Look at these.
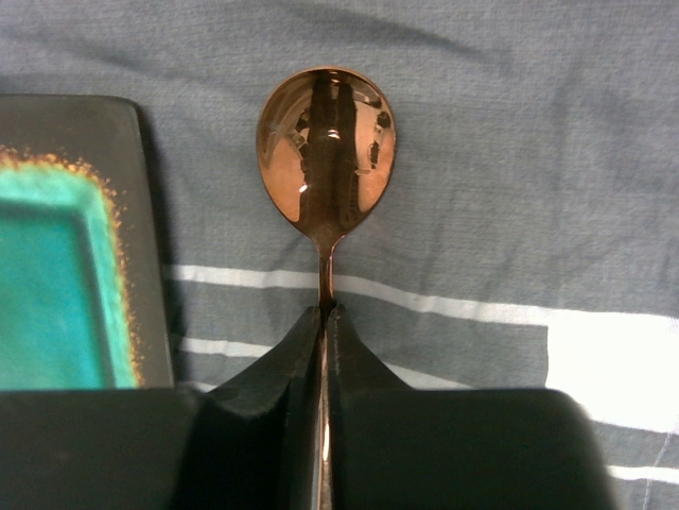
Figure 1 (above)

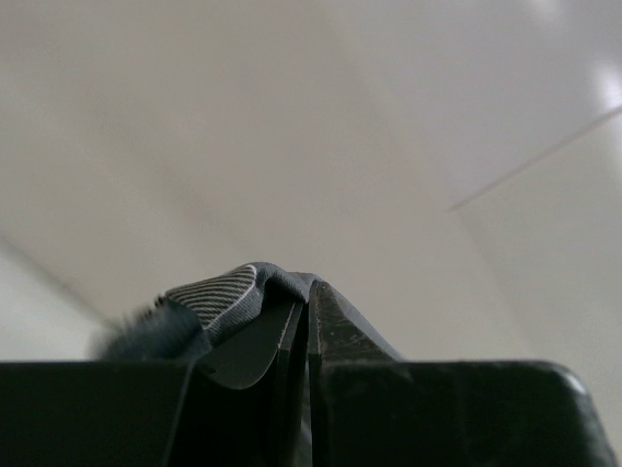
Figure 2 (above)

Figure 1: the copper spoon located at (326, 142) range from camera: 11.5 cm.
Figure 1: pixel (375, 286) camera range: 13.7 cm.
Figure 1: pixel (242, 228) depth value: 14.1 cm.
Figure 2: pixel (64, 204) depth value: 60.1 cm.
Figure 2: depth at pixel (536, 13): 51.4 cm.
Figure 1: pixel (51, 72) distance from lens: 13.6 cm.
